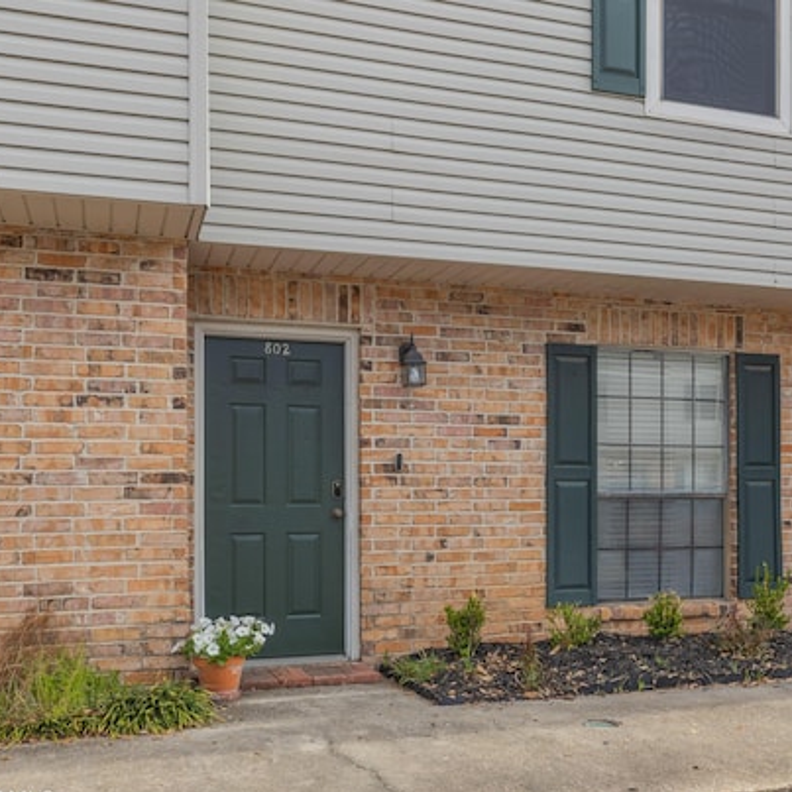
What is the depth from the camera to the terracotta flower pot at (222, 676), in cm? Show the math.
Opposite edges: (192, 664), (244, 664)
Actual size across the line of sight ≈ 29.3 cm
Apparent size = 244 - 192 = 52 px
Focal length ≈ 1100 px
Distance from the camera = focal length * actual size / apparent size = 1100 * 29.3 / 52 = 619.8 cm
